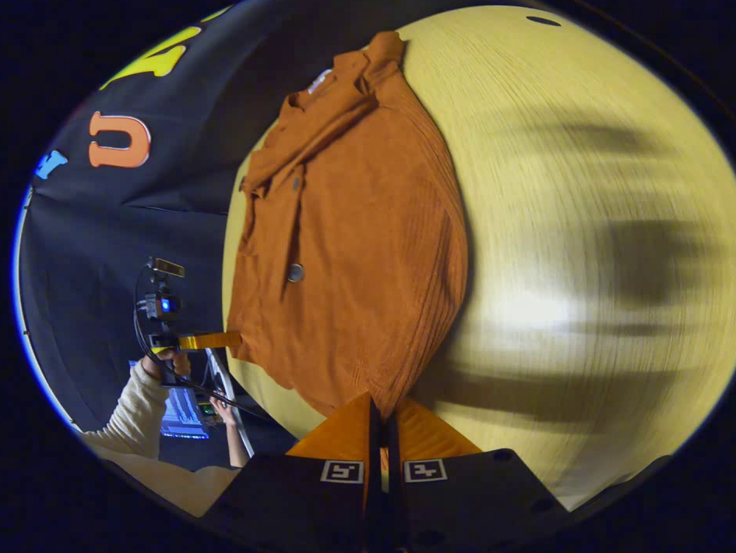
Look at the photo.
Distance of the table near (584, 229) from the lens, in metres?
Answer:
about 0.088 m
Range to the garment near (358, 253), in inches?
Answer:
about 7.8 in
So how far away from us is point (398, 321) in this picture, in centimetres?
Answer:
about 15.5 cm
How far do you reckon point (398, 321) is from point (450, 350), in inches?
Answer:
about 1.5 in
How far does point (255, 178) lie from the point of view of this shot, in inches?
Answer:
about 14.4 in
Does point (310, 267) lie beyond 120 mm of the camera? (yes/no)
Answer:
yes
